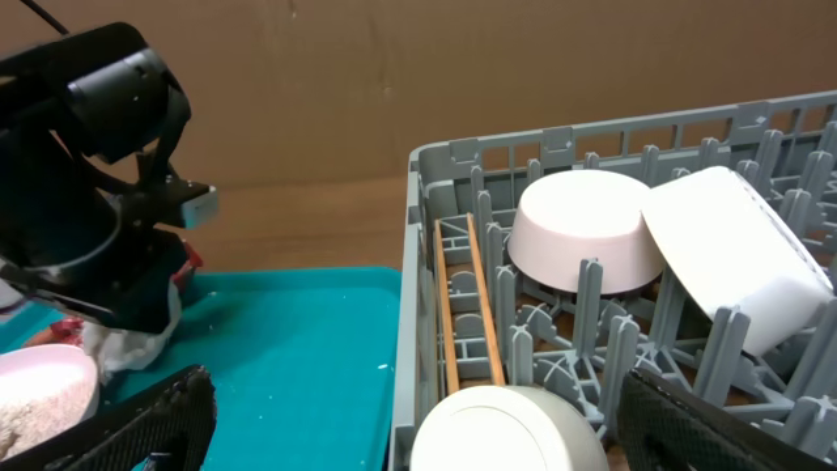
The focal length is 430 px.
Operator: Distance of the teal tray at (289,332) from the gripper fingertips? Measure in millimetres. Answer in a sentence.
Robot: The gap is 299 mm.
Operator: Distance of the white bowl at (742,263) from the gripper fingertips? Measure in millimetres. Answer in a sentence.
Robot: The gap is 208 mm.
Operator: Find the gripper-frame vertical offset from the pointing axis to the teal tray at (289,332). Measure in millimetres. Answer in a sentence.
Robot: The up/down move of the end effector in its own frame that lines it up with the teal tray at (289,332) is 160 mm down.
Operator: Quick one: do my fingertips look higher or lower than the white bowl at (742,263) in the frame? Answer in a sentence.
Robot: In the frame, the fingertips appear lower than the white bowl at (742,263).
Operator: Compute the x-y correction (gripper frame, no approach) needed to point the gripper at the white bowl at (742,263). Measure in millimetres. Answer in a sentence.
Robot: Move the gripper 167 mm right and 32 mm down.
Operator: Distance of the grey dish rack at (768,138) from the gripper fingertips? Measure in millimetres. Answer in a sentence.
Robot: The gap is 448 mm.
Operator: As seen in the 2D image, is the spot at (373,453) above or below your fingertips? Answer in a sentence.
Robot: In the 2D image, the spot at (373,453) is below the fingertips.
